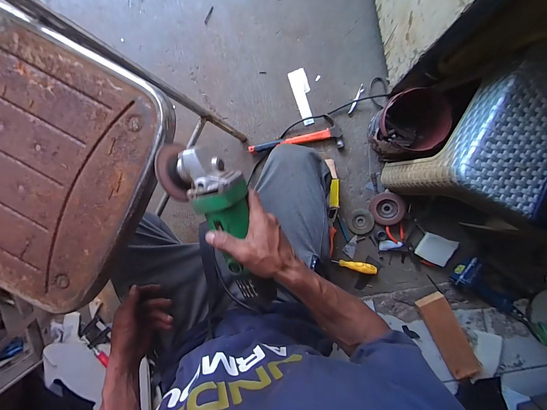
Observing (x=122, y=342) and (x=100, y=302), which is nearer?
(x=122, y=342)

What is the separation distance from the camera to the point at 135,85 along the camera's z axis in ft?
1.12

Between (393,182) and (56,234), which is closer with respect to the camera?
(56,234)

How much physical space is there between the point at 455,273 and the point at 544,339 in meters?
0.30

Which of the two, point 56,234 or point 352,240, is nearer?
point 56,234

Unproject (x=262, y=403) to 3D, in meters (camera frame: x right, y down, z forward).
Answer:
(-0.012, 0.207, 0.268)

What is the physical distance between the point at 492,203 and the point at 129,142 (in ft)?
2.02

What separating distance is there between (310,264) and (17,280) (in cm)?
46.3

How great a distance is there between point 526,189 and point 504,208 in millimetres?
45

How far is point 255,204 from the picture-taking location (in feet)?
1.21

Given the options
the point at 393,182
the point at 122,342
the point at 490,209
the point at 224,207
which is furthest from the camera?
the point at 393,182

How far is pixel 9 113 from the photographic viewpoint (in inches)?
14.15

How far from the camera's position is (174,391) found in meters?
0.34

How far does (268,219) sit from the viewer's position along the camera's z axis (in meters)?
0.36

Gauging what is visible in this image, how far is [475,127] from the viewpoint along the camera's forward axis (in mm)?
456

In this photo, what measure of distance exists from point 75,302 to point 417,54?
74.0 cm

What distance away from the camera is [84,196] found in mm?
367

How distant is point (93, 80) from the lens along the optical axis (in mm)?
345

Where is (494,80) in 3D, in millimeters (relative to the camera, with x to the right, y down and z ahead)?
(395, -222, 458)

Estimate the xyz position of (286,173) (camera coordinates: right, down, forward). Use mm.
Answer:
(27, -65, 531)

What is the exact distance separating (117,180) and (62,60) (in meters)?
0.17

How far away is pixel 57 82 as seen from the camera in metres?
0.35

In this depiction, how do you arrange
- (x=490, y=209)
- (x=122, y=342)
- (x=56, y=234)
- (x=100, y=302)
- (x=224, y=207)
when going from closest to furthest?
(x=224, y=207)
(x=56, y=234)
(x=122, y=342)
(x=490, y=209)
(x=100, y=302)
